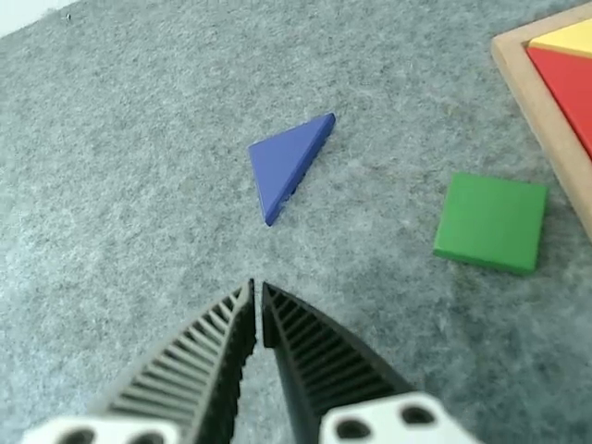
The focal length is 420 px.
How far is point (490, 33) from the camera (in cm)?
20.9
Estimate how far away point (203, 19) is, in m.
0.272
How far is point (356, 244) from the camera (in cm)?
17.9
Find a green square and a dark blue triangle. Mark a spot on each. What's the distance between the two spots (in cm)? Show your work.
Green square: pixel (491, 223), depth: about 15.7 cm
Dark blue triangle: pixel (289, 165), depth: about 20.2 cm
Gap in the image plane: about 8.0 cm
Depth gap = 20.2 - 15.7 = 4.5 cm
Distance = sqrt(gap in the image plane^2 + depth gap^2) = sqrt(8.0^2 + 4.5^2) = 9.2 cm
